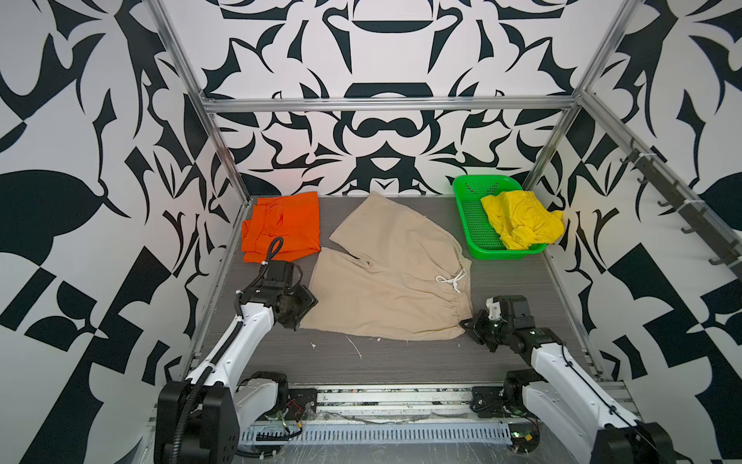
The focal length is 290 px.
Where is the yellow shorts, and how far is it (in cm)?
(522, 221), 100.5 cm
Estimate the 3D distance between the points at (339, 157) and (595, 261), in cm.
93.5
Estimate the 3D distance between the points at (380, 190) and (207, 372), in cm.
96.2
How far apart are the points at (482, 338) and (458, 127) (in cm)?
70.8
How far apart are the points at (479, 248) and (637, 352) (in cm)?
46.5
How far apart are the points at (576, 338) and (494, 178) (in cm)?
62.8
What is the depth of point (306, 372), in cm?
82.1
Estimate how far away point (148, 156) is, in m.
0.75
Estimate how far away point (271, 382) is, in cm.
63.5
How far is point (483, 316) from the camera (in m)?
0.78
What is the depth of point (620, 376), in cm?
80.4
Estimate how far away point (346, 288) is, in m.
0.98
